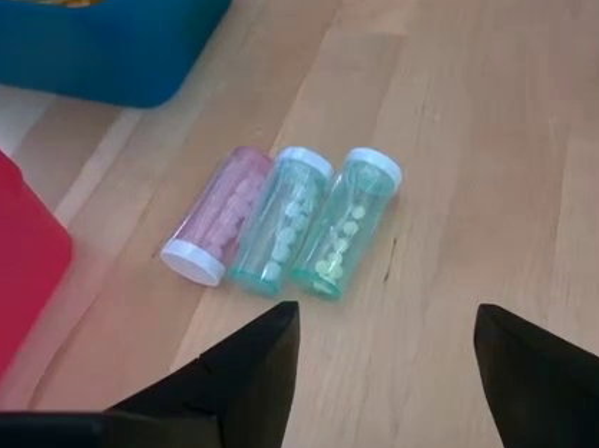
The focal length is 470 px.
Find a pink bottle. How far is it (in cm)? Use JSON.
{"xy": [197, 252], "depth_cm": 18.8}
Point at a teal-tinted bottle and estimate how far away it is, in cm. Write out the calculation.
Location: (366, 185)
Endpoints: (312, 292), (381, 154)
Span in the image = √((381 − 312)² + (292 − 154)²) = 154 px
Actual span ≈ 6.6 cm
Distance from the camera = focal length × actual span ÷ span in the image = 470 × 6.6 ÷ 154 = 20.1 cm
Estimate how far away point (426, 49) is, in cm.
26.8
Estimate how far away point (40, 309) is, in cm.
20.6
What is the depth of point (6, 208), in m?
0.174
